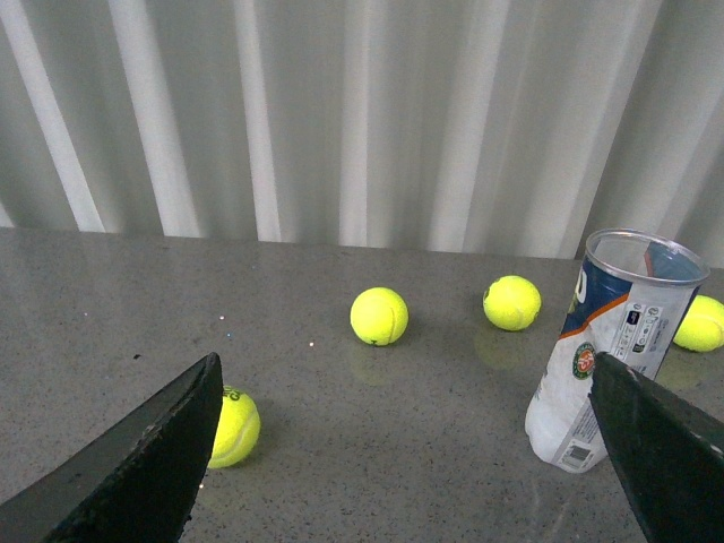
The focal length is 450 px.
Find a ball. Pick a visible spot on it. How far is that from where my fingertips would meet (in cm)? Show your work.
Where the fingertips would meet: pixel (400, 373), depth ≈ 10.2 cm
Ball: pixel (378, 316), depth ≈ 50.4 cm
Ahead = object depth − fingertip depth = 50.4 − 10.2 = 40.2 cm
Right of the fingertips ≈ 1.0 cm
Down from the fingertips ≈ 2.1 cm
Straight-line distance = √(ahead² + right² + down²) = √(40.2² + 1.0² + 2.1²) = 40.3 cm
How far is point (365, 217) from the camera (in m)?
0.716
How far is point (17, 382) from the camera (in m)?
0.454
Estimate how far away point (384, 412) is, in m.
0.449
